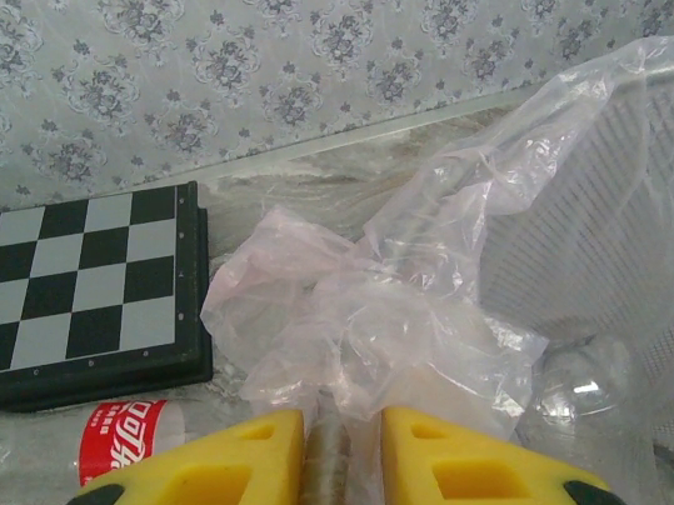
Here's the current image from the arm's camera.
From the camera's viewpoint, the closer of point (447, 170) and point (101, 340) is point (447, 170).
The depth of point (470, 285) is 10.1 cm.
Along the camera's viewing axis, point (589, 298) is 21.4 cm out.
